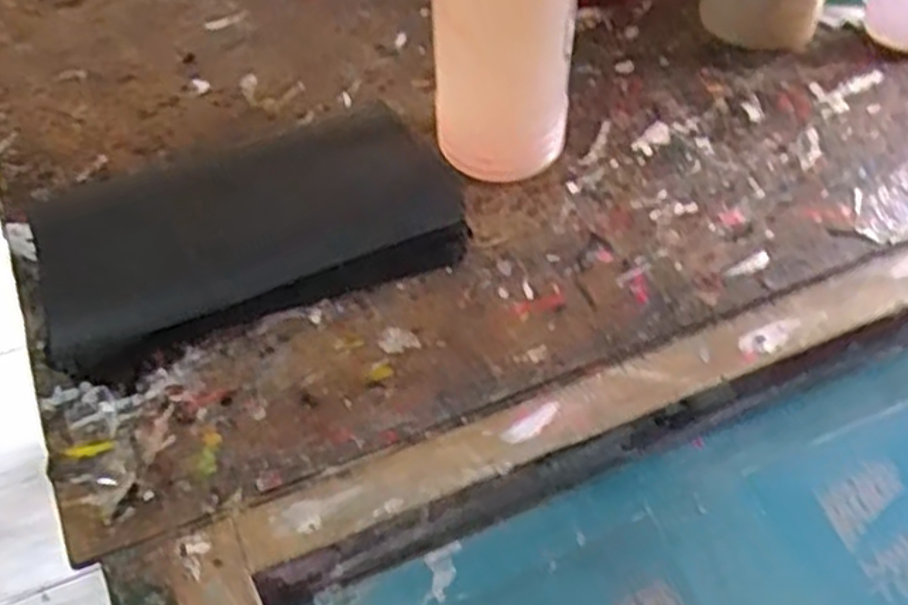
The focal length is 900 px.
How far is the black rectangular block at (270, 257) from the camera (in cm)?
55.1
